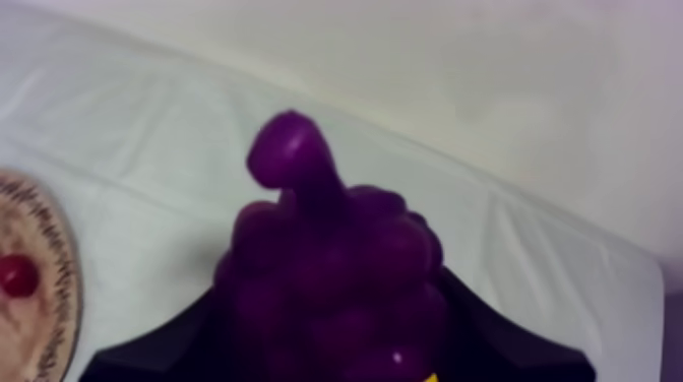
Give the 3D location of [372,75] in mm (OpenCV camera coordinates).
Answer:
(24, -140, 459)

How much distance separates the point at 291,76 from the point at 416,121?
0.168m

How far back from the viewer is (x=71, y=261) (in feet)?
1.112

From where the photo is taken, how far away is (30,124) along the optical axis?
1.249 ft

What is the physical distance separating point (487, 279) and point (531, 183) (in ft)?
0.516

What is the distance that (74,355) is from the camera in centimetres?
31.1

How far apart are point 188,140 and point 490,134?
369 mm

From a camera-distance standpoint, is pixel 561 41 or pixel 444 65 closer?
pixel 561 41

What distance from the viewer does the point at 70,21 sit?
0.442 meters

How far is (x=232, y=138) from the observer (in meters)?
0.447

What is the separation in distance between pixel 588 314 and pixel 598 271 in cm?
7.3

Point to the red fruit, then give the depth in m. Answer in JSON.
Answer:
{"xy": [19, 275], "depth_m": 0.300}

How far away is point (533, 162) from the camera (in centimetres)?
49.1

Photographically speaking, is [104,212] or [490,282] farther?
[490,282]

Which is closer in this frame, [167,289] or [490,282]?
[167,289]

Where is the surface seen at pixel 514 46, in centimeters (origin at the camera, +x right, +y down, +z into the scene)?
(17.7, -15.9, 38.3)

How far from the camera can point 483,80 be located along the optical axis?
425 mm

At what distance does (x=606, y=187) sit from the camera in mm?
484
